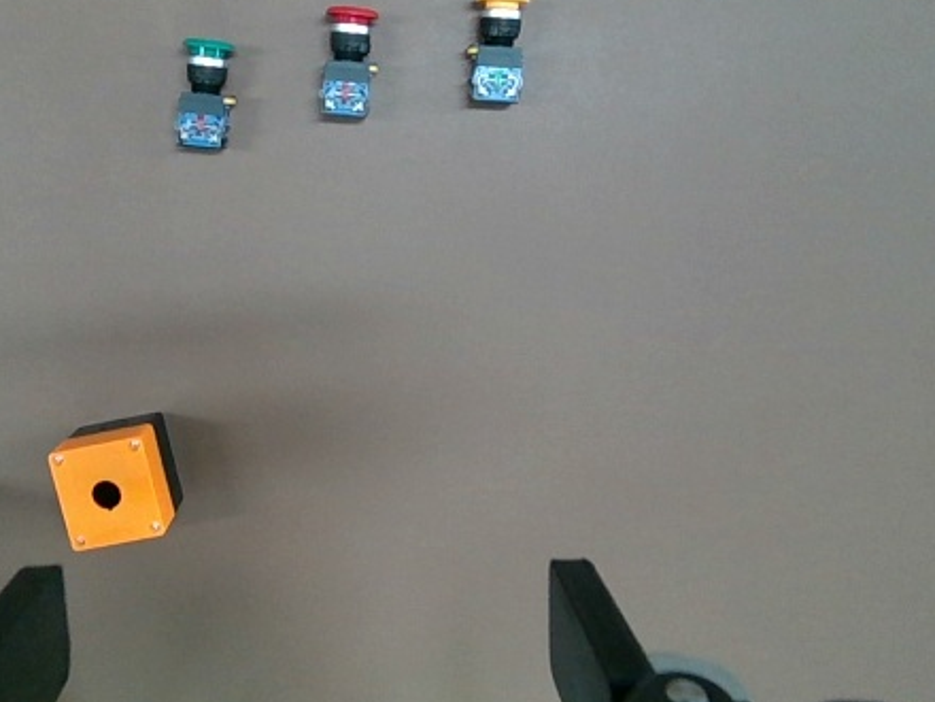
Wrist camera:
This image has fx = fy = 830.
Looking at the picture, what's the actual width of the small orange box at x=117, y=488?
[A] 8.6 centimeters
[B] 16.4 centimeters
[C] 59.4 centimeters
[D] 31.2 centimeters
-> A
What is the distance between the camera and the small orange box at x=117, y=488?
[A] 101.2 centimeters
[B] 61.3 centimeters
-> B
